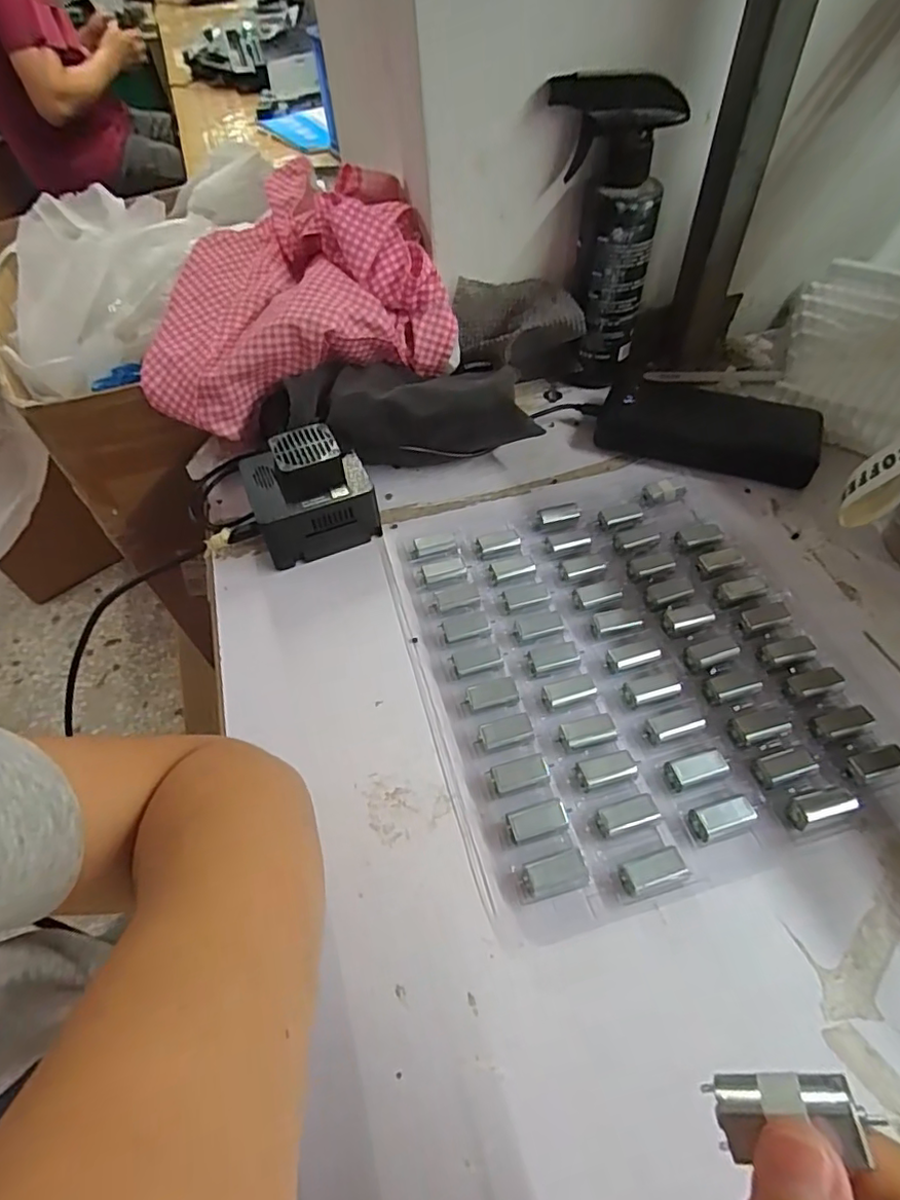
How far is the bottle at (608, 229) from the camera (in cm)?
44.6
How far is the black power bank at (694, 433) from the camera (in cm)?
45.8
